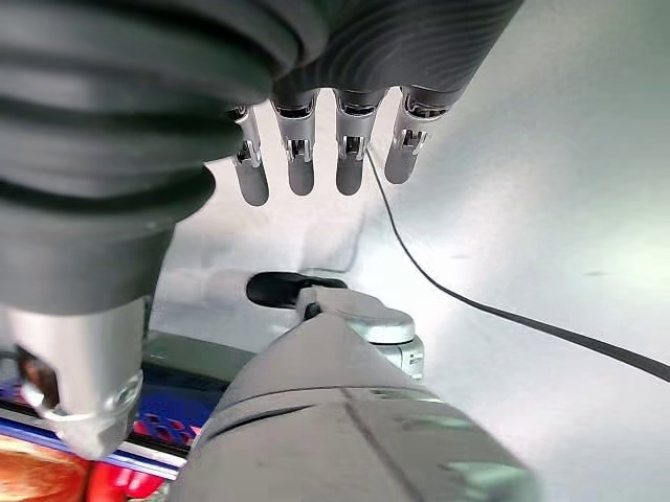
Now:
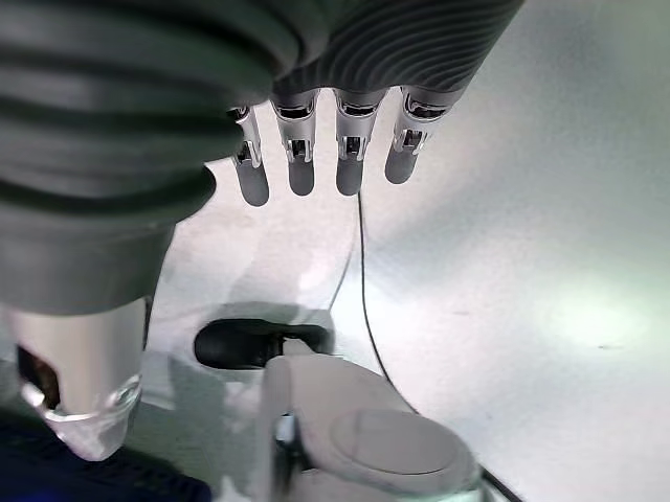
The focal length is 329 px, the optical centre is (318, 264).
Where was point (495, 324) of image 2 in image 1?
[489, 262]
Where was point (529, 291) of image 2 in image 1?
[517, 231]
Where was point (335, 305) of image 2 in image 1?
[350, 261]
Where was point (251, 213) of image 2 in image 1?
hidden
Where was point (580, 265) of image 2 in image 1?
[565, 202]
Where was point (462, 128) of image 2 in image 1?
hidden
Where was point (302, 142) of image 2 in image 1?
on the gripper
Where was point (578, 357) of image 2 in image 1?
[567, 283]
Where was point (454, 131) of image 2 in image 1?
hidden
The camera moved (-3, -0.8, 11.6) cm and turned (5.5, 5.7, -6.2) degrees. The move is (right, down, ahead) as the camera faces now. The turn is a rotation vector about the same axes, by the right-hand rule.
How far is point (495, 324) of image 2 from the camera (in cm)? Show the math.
In image 1: (489, 262)
Lens distortion: small
Without the rotation = (489, 262) rotated by (-5.5, -5.7, 6.2) degrees = (448, 309)
Shift in x = 448 − 495 = -47 px
Pixels from centre = 448 − 318 = 130 px
Depth = (focal length × move right − pixels from centre × move ahead) / shift = (329 × (-3) − 130 × 11.6) / (-47) = (-987 − 1508) / (-47) = -2495 / (-47) = 53.1 cm
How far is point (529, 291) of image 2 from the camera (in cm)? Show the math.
In image 1: (517, 231)
Lens distortion: small
Without the rotation = (517, 231) rotated by (-5.5, -5.7, 6.2) degrees = (475, 282)
Shift in x = 475 − 529 = -54 px
Pixels from centre = 475 − 318 = 157 px
Depth = (focal length × move right − pixels from centre × move ahead) / shift = (329 × (-3) − 157 × 11.6) / (-54) = (-987 − 1821.2) / (-54) = -2808.2 / (-54) = 52.0 cm
